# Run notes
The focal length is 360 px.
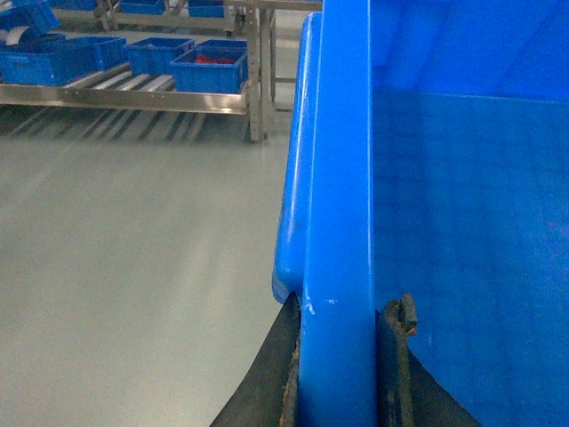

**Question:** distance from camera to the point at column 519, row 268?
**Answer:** 245 millimetres

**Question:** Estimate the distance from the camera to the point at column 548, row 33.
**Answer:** 254 millimetres

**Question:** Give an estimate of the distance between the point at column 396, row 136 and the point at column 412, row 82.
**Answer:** 54 millimetres

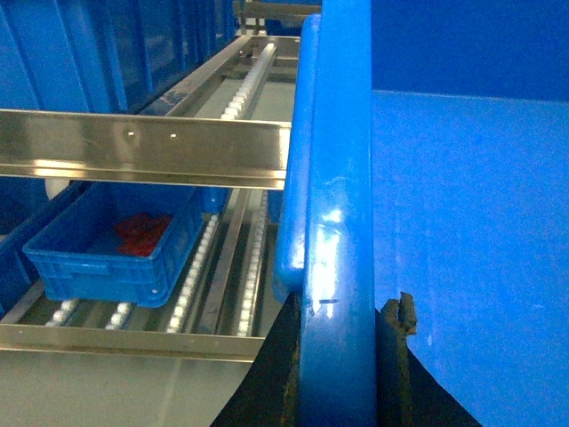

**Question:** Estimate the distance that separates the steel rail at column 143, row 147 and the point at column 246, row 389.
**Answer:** 477 millimetres

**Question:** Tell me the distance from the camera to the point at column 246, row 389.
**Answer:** 67 millimetres

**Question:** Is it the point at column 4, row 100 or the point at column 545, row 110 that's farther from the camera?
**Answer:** The point at column 4, row 100

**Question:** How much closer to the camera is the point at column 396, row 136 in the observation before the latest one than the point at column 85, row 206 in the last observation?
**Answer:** 797 millimetres

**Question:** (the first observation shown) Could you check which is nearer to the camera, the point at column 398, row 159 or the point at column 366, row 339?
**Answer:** The point at column 366, row 339

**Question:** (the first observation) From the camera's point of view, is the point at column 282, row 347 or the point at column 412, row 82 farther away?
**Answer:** The point at column 412, row 82

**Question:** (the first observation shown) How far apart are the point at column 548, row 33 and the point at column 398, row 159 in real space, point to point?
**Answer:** 133 millimetres

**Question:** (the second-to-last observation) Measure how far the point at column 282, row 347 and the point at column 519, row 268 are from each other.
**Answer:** 235 millimetres

